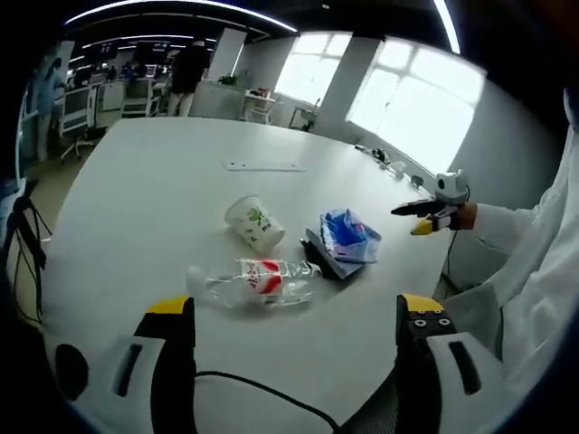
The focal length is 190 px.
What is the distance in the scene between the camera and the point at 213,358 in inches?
6.08

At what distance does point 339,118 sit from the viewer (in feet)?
9.217

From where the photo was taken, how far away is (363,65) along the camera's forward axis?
7.314ft

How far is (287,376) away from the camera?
0.165m

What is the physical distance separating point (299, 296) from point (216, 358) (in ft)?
0.460

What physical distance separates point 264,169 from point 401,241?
477 millimetres

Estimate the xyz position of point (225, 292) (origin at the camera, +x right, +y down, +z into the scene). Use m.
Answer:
(-0.084, 0.094, 0.206)

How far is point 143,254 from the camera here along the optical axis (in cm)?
21.3

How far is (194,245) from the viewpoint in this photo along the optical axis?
0.269 meters

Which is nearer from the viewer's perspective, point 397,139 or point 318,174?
point 318,174

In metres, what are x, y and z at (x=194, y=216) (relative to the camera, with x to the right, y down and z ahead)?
(-0.184, 0.003, 0.316)

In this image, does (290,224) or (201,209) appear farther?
(290,224)

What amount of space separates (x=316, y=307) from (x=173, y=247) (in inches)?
9.33

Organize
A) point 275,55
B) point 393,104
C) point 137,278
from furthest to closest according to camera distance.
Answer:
point 275,55 > point 393,104 > point 137,278

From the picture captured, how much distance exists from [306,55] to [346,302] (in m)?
4.602

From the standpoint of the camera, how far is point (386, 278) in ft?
1.204

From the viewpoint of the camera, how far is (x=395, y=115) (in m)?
2.135

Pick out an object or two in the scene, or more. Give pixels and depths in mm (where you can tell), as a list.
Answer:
- white paper cup (251,221): 285 mm
- clear bag (346,236)
- black cable (270,391)
- white table (146,181): 328 mm
- flat white strip (264,167): 574 mm
- clear plastic bottle (257,278)
